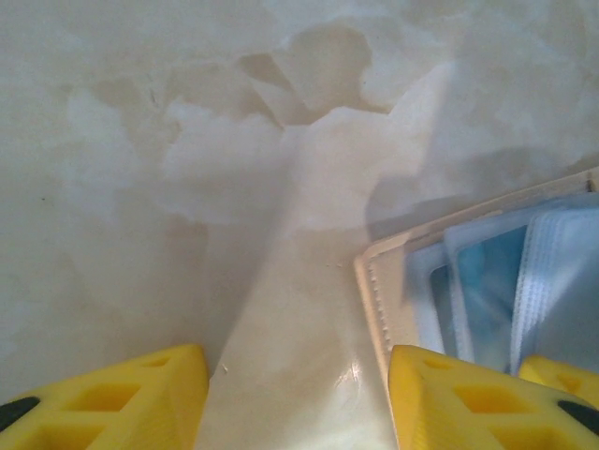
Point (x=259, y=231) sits 9.9 cm from the camera.
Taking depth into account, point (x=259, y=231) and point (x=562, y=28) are 13.7 cm apart.
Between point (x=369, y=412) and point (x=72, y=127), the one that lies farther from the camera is point (x=369, y=412).
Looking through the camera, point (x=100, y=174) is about 8.6 cm away.
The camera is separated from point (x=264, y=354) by 10.0 cm.
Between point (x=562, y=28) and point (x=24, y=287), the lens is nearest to point (x=24, y=287).
